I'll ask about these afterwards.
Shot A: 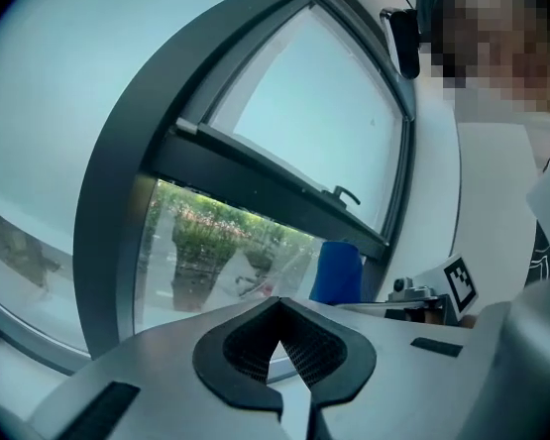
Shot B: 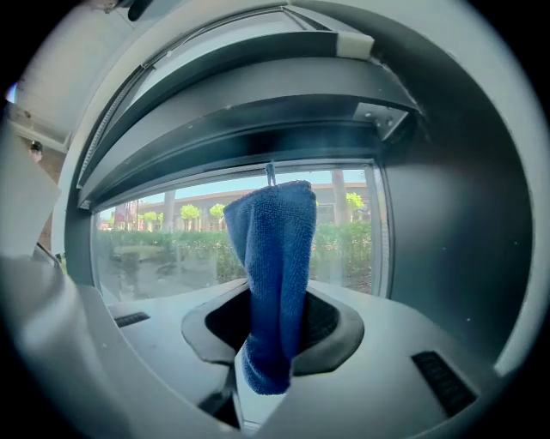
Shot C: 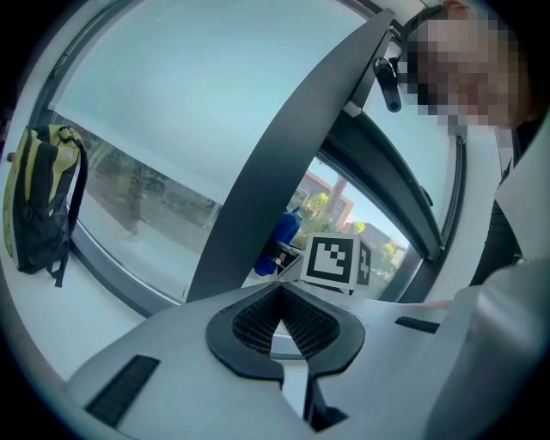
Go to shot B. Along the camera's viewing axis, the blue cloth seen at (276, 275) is 7.2 centimetres out.
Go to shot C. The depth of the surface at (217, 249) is 17.7 centimetres.
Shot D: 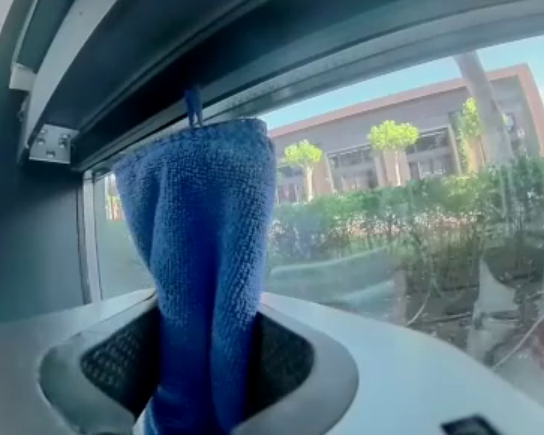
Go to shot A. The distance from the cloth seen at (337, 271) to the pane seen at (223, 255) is 32.5 centimetres.
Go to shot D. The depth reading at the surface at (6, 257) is 11.7 centimetres.
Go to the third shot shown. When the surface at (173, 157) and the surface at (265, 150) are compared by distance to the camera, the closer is the surface at (265, 150).
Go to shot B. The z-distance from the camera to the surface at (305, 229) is 7.3 centimetres.
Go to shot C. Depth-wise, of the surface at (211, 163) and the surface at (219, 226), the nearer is the surface at (219, 226).
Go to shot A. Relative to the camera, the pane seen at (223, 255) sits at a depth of 39.0 centimetres.
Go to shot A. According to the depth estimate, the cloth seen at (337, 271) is 14.2 centimetres from the camera.
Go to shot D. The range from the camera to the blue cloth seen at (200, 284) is 7.1 centimetres.
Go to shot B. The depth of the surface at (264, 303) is 7.0 centimetres.
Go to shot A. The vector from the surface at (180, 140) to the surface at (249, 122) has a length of 16.3 centimetres.
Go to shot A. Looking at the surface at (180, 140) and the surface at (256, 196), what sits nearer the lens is the surface at (180, 140).
